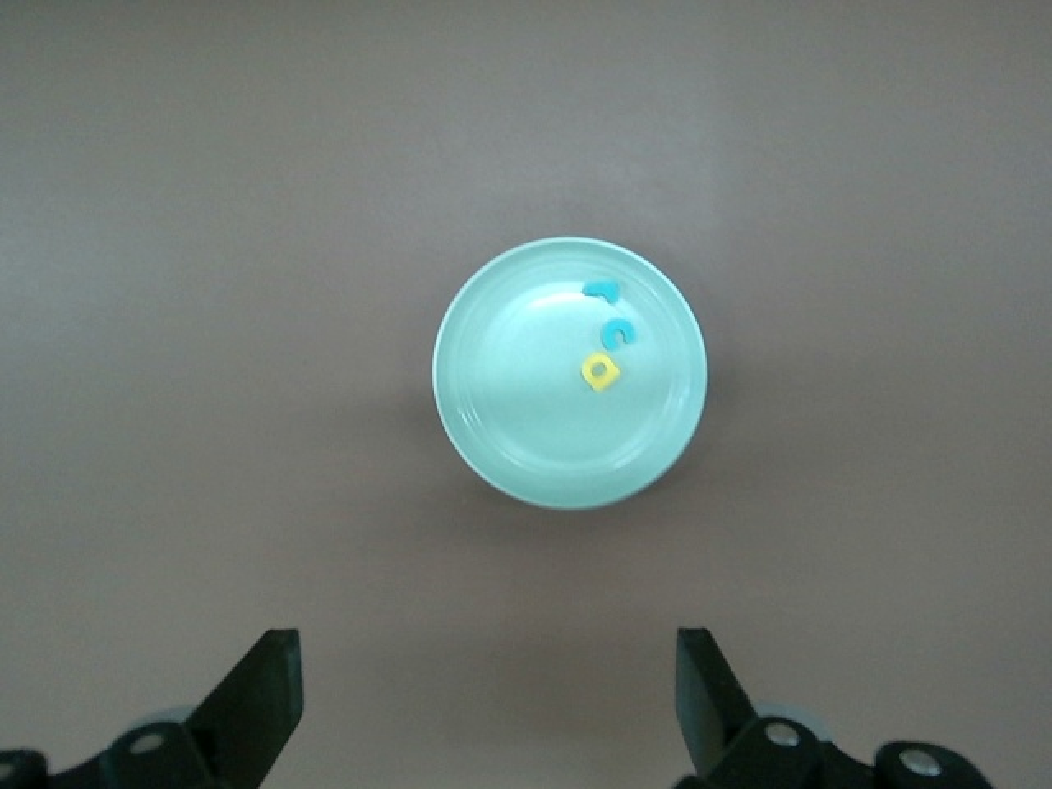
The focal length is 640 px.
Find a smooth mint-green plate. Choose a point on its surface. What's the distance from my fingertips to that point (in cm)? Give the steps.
Where the fingertips would meet: at (491, 642), depth ~ 16.4 cm
Smooth mint-green plate: at (564, 434), depth ~ 48.4 cm
Ahead = object depth - fingertip depth = 48.4 - 16.4 = 32.0 cm
Right of the fingertips ~ 3.6 cm
Down from the fingertips ~ -3.7 cm
Straight-line distance = sqrt(ahead**2 + right**2 + down**2) = sqrt(32.0**2 + 3.6**2 + (-3.7)**2) = 32.4 cm
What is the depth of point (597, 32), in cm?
43.9
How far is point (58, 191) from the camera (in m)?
0.48
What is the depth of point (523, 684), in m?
0.53
